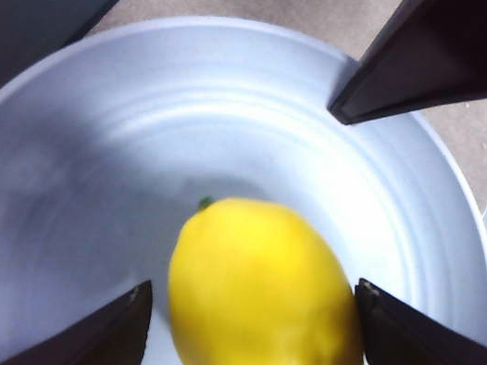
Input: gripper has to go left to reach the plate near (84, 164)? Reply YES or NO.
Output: YES
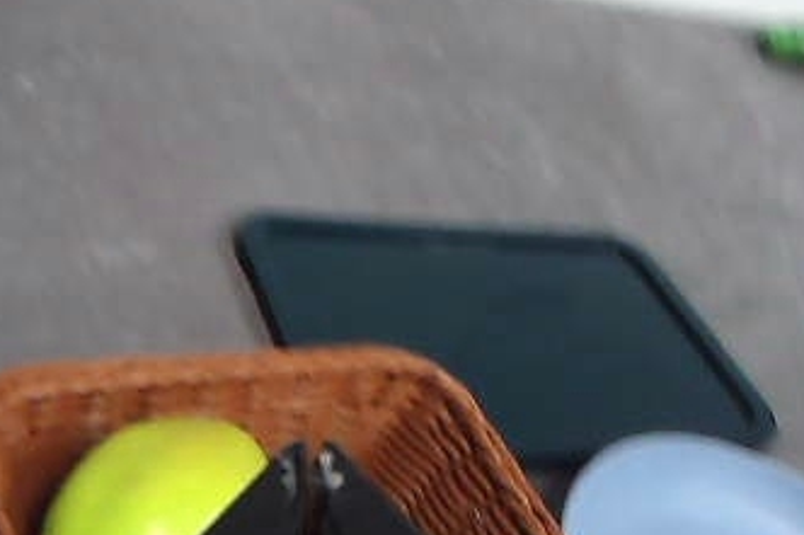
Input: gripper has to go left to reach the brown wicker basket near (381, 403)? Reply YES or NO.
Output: NO
